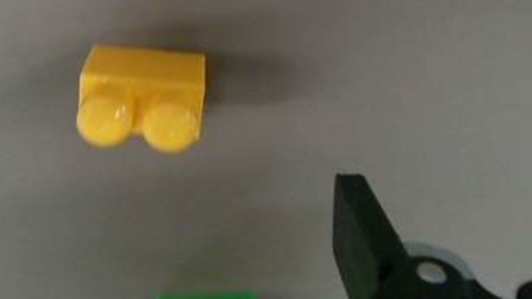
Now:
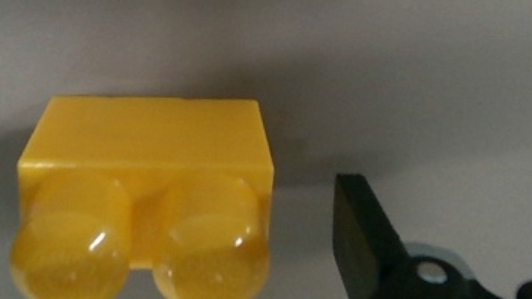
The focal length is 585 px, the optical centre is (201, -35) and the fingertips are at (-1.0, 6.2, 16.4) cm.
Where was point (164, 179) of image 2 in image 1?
[150, 89]
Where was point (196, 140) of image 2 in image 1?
[168, 71]
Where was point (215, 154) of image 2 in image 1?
[177, 78]
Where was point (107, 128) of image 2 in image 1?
[123, 62]
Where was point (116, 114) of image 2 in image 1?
[127, 55]
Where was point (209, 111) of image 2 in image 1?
[176, 58]
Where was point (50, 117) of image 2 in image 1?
[94, 54]
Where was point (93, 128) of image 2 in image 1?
[116, 61]
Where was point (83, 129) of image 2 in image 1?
[111, 61]
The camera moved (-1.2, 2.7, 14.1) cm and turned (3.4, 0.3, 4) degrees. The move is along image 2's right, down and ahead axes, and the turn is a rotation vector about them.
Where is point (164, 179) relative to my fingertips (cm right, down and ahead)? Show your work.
In image 1: (150, 89)
Lens distortion: small
With the camera's turn undone = (150, 89) rotated by (-3.4, -0.3, -4) degrees = (156, 129)
Shift in y = 129 - 179 = -50 px
Pixels from centre = 129 - (-35) = 164 px
Depth = (focal length * move down - pixels from centre * move ahead) / shift = (585 * 2.7 - 164 * 14.1) / (-50) = (1579.5 - 2312.4) / (-50) = -732.9 / (-50) = 14.7 cm
Right of the camera = (x - centre x) * depth / focal length = (164 - 201) * 14.7 / 585 = -0.9 cm
Down from the camera = (y - centre y) * depth / focal length = (179 - (-35)) * 14.7 / 585 = 5.4 cm
Offset = (right, down, depth) - fingertips = (-0.9, 5.4, 14.7) - (-1.0, 6.2, 16.4) = (0.1, -0.8, -1.7) cm
Would the fingertips close on that exact spot? maybe
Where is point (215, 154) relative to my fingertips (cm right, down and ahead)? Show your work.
In image 1: (177, 78)
Lens distortion: small
With the camera's turn undone = (177, 78) rotated by (-3.4, -0.3, -4) degrees = (183, 116)
Shift in y = 116 - 154 = -38 px
Pixels from centre = 116 - (-35) = 151 px
Depth = (focal length * move down - pixels from centre * move ahead) / shift = (585 * 2.7 - 151 * 14.1) / (-38) = (1579.5 - 2129.1) / (-38) = -549.6 / (-38) = 14.5 cm
Right of the camera = (x - centre x) * depth / focal length = (215 - 201) * 14.5 / 585 = 0.3 cm
Down from the camera = (y - centre y) * depth / focal length = (154 - (-35)) * 14.5 / 585 = 4.7 cm
Offset = (right, down, depth) - fingertips = (0.3, 4.7, 14.5) - (-1.0, 6.2, 16.4) = (1.3, -1.5, -1.9) cm
Would the fingertips close on that exact spot? maybe
